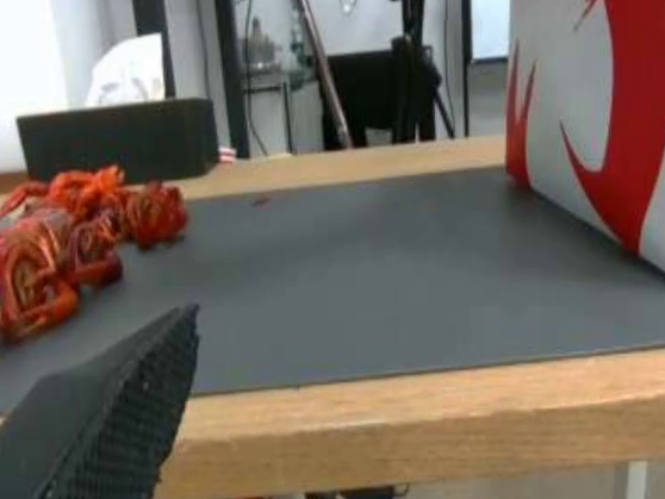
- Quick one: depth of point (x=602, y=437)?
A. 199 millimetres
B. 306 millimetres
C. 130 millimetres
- A
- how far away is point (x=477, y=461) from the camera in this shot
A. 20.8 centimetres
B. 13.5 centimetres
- A
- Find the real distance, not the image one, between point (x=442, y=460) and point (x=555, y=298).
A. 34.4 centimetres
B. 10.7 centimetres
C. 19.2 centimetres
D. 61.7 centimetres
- B
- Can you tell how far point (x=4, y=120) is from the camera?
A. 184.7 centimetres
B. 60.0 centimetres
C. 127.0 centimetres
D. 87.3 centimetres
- D
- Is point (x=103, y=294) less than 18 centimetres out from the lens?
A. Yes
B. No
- B
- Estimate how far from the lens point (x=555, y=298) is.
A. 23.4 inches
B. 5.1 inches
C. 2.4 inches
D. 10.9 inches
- D
